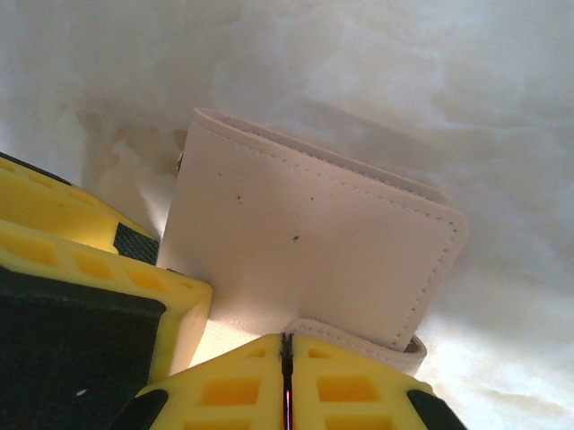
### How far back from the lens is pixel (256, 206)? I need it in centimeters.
9.1cm

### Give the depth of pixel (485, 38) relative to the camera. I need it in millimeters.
83mm

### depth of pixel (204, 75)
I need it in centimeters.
10.3cm

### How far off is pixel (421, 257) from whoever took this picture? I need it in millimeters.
86mm

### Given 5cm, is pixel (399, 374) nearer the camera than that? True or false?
false

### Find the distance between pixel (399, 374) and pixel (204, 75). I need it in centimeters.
9.2cm

